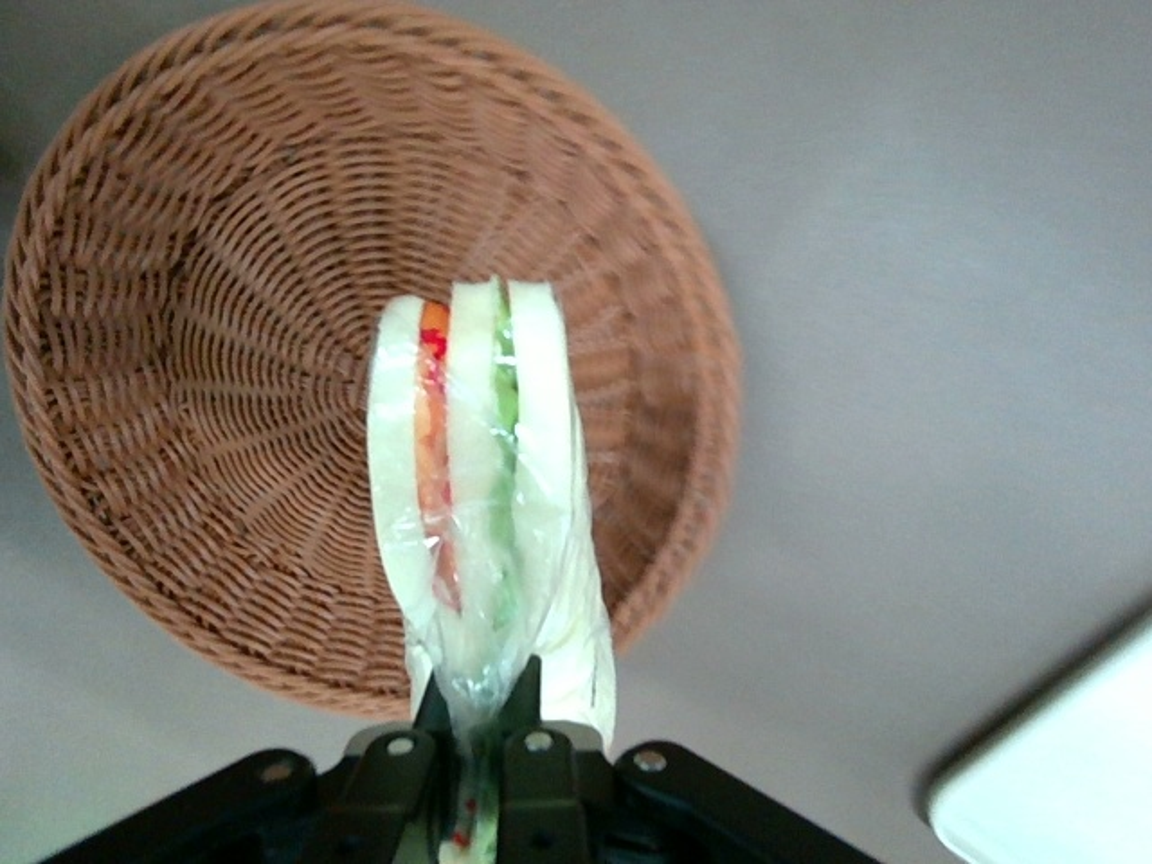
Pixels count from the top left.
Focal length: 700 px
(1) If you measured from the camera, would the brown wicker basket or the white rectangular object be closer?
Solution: brown wicker basket
